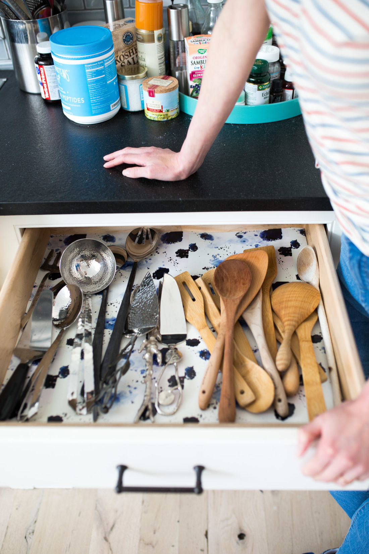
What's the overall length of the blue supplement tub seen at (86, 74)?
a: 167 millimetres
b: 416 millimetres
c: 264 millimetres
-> a
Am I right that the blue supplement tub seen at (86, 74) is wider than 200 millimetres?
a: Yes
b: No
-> b
